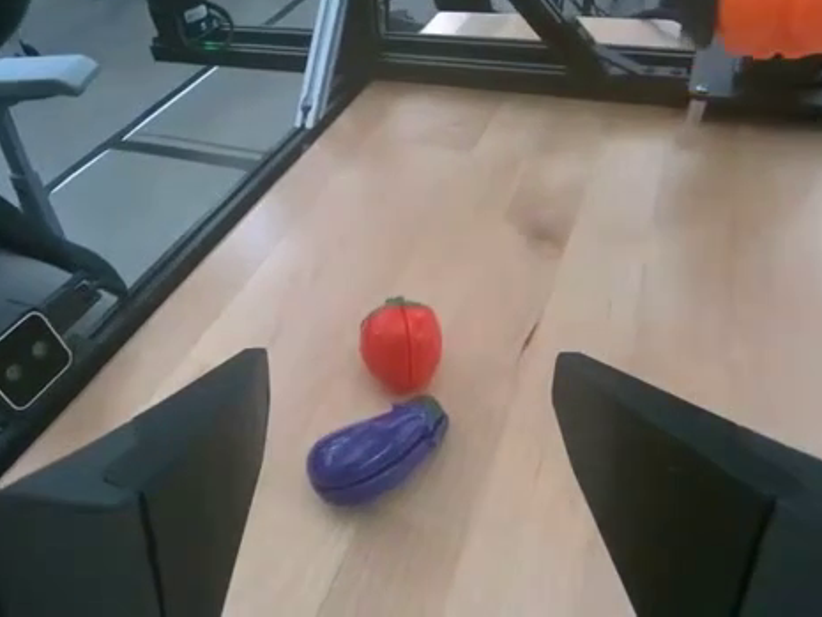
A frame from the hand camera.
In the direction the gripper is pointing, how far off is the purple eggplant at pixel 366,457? 4.5 in.
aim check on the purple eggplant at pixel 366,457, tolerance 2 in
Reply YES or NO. NO.
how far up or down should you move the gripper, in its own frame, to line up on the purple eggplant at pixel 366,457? Down by 3.8 in.
